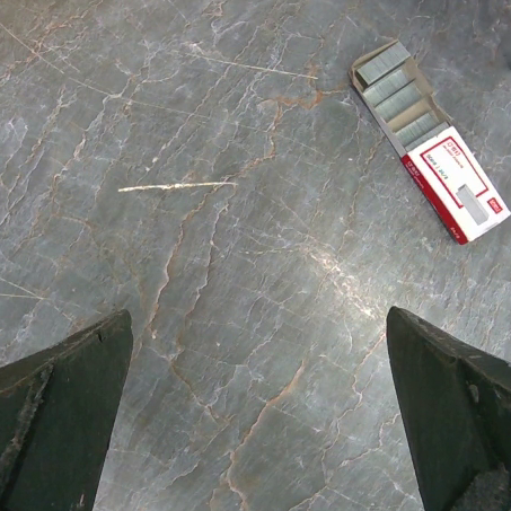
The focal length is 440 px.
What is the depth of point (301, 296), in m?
0.270
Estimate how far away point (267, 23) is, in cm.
28.5
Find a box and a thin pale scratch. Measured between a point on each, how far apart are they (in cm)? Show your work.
Box: pixel (388, 80), depth ≈ 29.0 cm
Thin pale scratch: pixel (208, 184), depth ≈ 26.8 cm
Difference across the image ≈ 13.7 cm
Depth difference = 29.0 - 26.8 = 2.2 cm
Distance = √(difference across the image² + depth difference²) = √(13.7² + 2.2²) = 13.9 cm
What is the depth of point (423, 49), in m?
0.301
